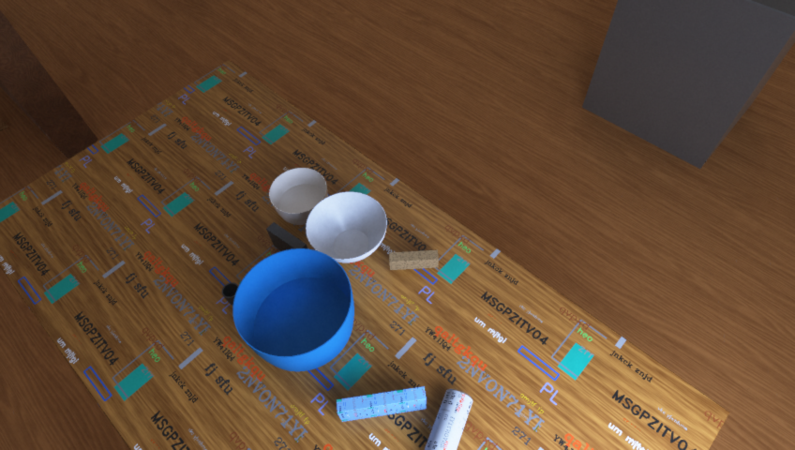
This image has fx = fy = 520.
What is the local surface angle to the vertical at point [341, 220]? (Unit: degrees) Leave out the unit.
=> 37
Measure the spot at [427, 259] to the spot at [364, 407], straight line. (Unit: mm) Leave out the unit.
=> 350
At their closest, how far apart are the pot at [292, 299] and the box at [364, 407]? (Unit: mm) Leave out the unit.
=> 89
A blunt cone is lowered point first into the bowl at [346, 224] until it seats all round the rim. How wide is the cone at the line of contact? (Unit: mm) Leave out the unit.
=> 178
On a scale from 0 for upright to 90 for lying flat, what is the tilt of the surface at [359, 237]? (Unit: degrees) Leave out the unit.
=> 89
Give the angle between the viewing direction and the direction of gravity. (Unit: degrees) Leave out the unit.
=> 34
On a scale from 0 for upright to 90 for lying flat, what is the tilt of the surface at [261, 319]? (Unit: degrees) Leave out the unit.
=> 89
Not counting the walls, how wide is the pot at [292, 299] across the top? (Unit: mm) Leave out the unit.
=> 231
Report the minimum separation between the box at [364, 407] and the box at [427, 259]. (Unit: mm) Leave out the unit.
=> 285
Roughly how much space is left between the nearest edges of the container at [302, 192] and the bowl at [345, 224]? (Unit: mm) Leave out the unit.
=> 22
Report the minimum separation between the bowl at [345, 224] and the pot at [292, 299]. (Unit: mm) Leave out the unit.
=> 7
